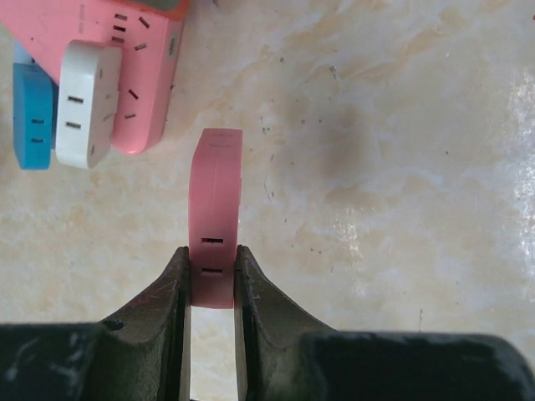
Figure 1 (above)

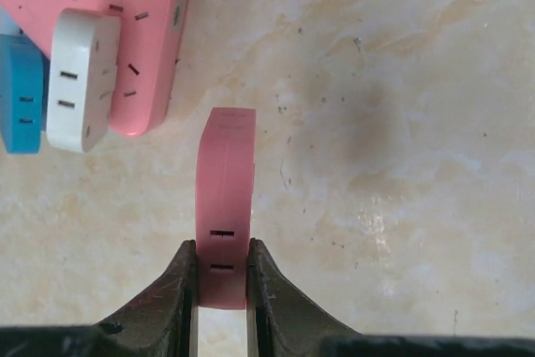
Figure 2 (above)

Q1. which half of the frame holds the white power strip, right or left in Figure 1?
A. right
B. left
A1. B

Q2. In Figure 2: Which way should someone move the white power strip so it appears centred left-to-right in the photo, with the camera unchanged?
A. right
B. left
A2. A

